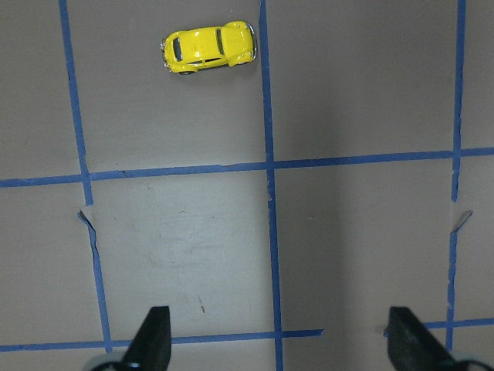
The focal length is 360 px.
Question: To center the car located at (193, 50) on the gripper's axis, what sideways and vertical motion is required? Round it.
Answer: left: 8cm and up: 18cm

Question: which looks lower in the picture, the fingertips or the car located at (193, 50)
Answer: the fingertips

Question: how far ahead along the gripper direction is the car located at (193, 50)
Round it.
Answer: 27cm

